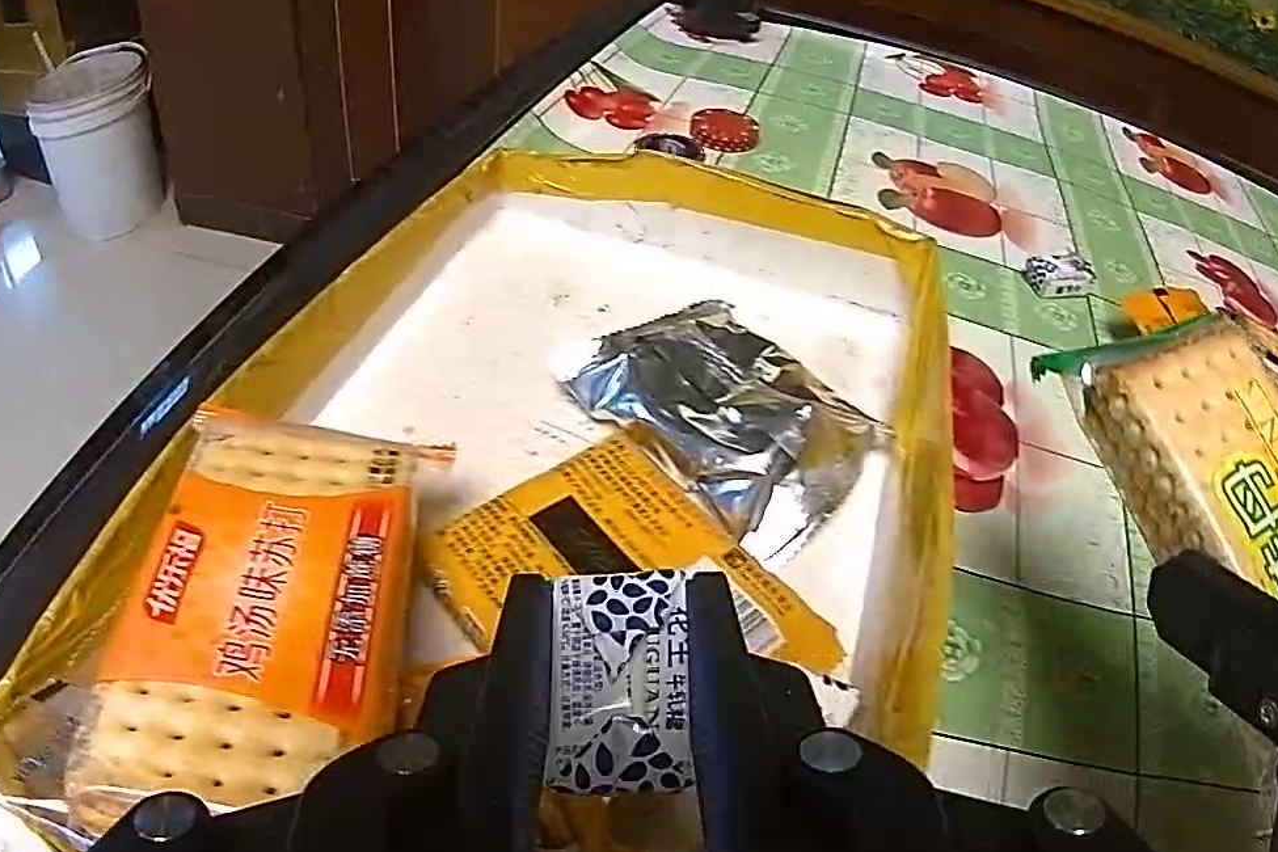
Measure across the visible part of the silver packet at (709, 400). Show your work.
Real size ≈ 8.9 cm
Opposite edges: (622, 329), (837, 505)
Apparent size = √((837 - 622)² + (505 - 329)²) = 278 px
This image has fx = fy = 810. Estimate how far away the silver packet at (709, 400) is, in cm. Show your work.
Distance = focal length · real size / apparent size = 810 · 8.9 / 278 = 25.9 cm
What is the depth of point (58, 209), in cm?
166.4
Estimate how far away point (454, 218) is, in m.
0.309
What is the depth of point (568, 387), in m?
0.266
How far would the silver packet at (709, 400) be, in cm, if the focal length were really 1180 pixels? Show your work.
Distance = focal length · real size / apparent size = 1180 · 8.9 / 278 = 37.8 cm
